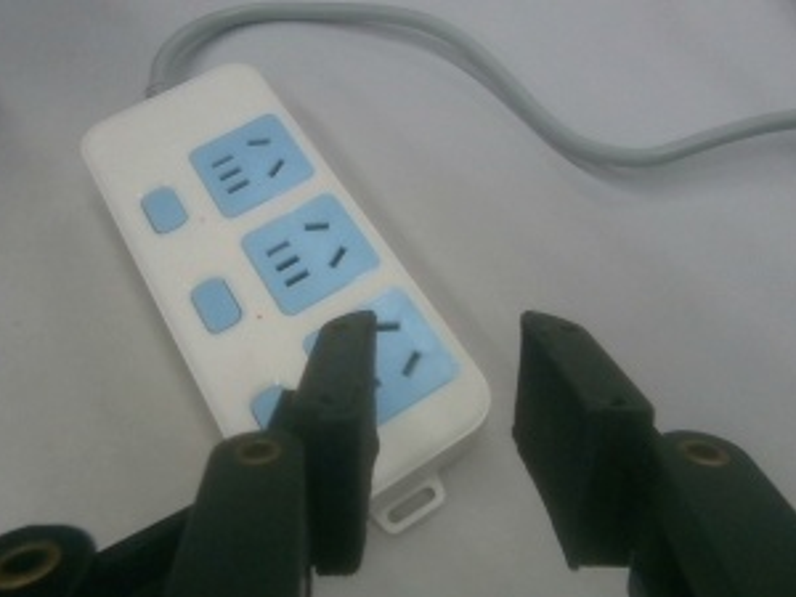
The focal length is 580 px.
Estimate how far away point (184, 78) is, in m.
0.25
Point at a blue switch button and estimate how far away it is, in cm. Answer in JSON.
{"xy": [213, 298], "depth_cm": 17.5}
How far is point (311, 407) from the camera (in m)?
0.08
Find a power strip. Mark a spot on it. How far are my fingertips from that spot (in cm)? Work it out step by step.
Where the fingertips would meet: at (442, 351), depth ~ 11.2 cm
Power strip: at (264, 256), depth ~ 18.1 cm
Ahead = object depth - fingertip depth = 18.1 - 11.2 = 6.9 cm
Right of the fingertips ~ -5.0 cm
Down from the fingertips ~ -2.6 cm
Straight-line distance = sqrt(ahead**2 + right**2 + down**2) = sqrt(6.9**2 + (-5.0)**2 + (-2.6)**2) = 8.9 cm
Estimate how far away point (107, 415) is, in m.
0.19
